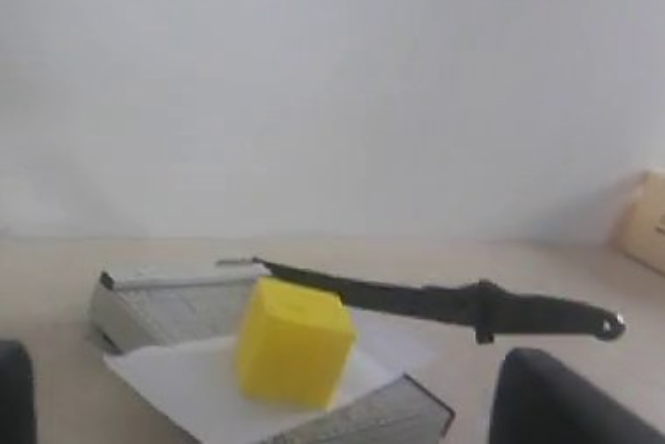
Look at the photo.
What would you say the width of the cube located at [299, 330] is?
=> Roughly 7.3 cm.
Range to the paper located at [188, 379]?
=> Roughly 54.9 cm from the viewpoint.
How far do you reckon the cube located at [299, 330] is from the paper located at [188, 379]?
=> My estimate is 7.9 cm.
